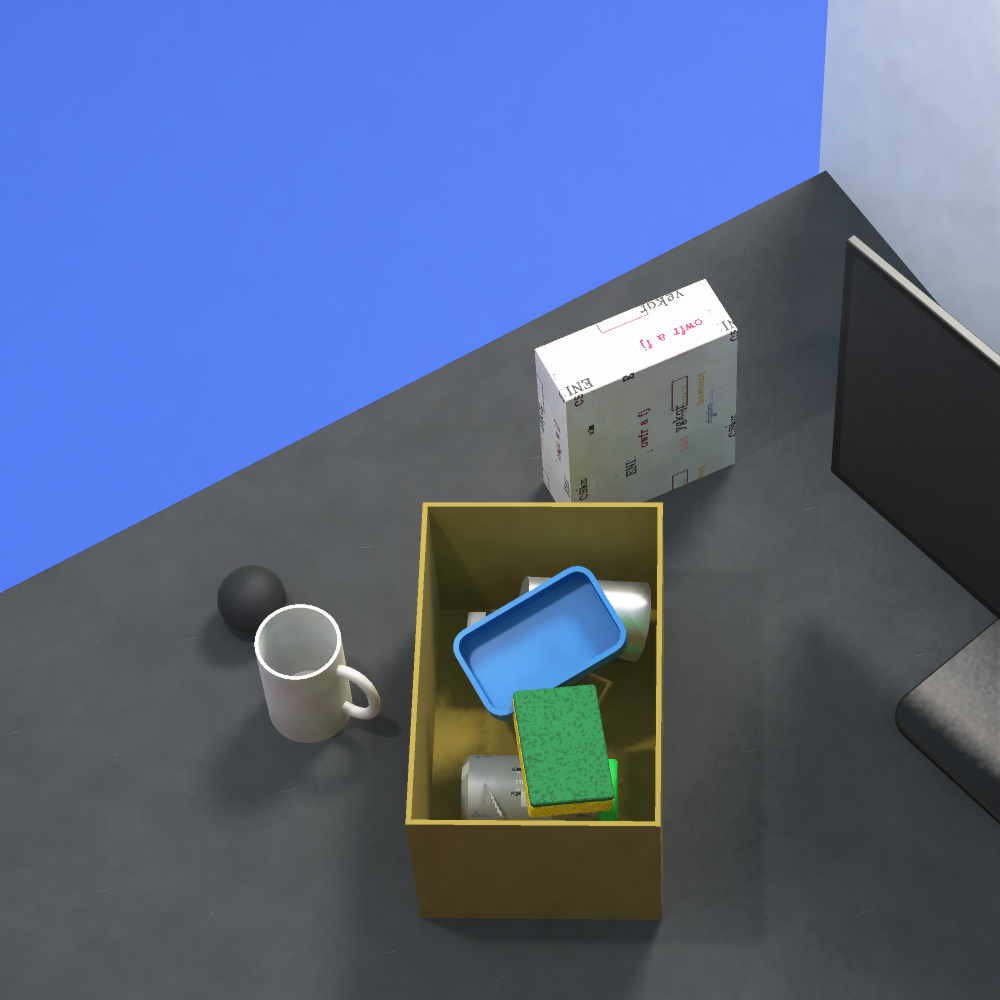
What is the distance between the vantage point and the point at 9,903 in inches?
107.72

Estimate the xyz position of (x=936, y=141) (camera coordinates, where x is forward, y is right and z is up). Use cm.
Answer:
(285.7, 38.1, 31.3)

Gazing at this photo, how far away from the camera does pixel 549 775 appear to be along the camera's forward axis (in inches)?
103.58

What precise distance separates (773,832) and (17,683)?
0.67 m

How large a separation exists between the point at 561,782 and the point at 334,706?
0.799 ft

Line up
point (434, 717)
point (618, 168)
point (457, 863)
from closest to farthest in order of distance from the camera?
point (457, 863), point (434, 717), point (618, 168)

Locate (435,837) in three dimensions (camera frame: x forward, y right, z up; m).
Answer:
(2.585, -0.051, -0.267)

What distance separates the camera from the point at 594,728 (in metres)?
2.66

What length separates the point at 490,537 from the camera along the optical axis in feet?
9.07

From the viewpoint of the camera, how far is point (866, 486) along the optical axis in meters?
2.74

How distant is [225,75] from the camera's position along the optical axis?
13.828 feet

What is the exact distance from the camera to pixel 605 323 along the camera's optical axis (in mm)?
2773

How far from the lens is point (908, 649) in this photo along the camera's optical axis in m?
2.83

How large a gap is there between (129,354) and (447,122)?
0.52 m

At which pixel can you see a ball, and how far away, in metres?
(250, 597), 2.819 metres

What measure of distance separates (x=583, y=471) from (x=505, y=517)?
0.405 ft

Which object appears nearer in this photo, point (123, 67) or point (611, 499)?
point (611, 499)

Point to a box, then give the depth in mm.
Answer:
(639, 400), 2782 mm

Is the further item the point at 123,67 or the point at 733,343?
the point at 123,67
